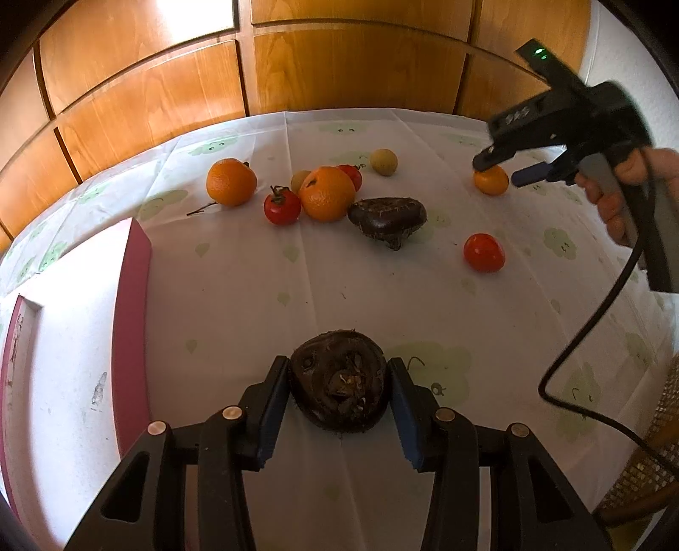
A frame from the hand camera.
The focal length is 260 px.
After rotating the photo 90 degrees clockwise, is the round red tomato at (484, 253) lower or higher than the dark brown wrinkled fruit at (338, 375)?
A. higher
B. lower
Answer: B
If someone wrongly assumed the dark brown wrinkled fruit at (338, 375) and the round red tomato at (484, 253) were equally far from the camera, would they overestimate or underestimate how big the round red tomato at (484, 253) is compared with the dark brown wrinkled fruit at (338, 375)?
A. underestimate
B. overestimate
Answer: A
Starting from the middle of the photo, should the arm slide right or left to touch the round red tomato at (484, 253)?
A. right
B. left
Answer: A
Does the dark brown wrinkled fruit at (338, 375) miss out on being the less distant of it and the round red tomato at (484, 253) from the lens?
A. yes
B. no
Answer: B
